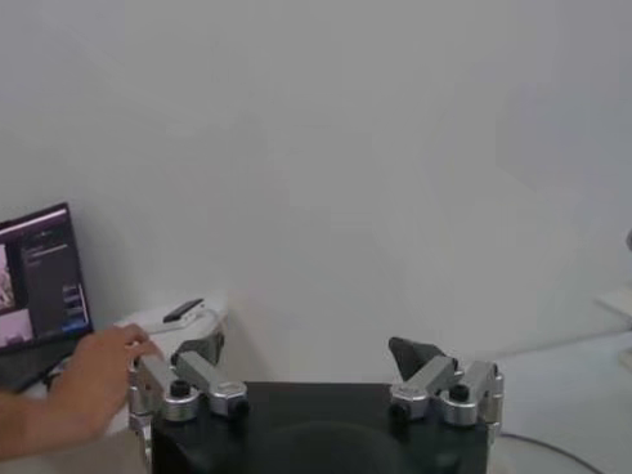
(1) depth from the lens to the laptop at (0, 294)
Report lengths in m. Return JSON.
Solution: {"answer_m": 0.756}
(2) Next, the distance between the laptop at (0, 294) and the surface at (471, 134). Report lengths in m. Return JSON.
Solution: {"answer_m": 0.870}
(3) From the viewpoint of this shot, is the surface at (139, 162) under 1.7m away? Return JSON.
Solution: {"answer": true}
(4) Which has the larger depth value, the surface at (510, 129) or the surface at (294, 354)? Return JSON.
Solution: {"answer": "surface at (294, 354)"}
